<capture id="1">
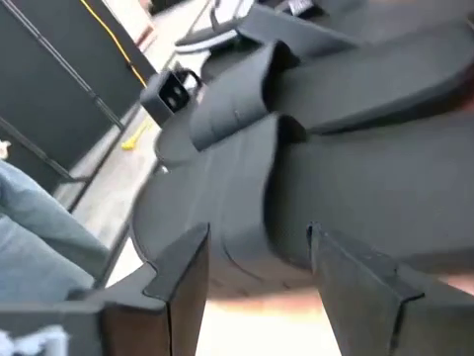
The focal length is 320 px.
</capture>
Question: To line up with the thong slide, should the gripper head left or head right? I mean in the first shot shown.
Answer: right

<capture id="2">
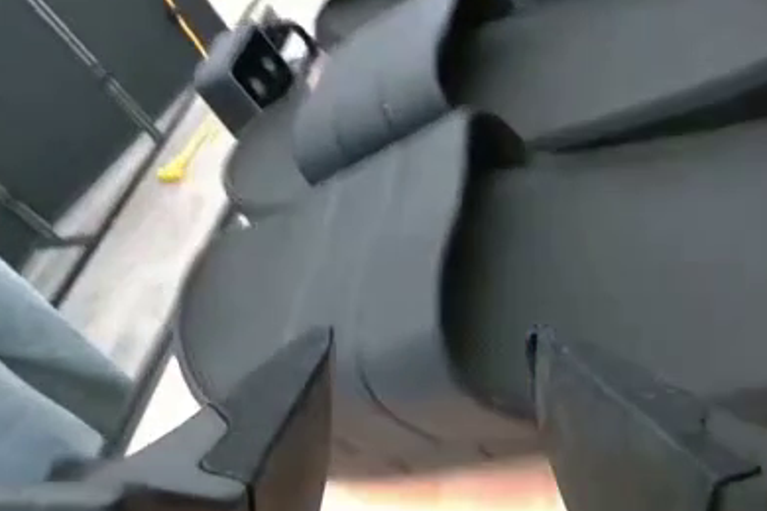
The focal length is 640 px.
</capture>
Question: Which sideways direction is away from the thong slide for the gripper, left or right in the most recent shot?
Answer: left

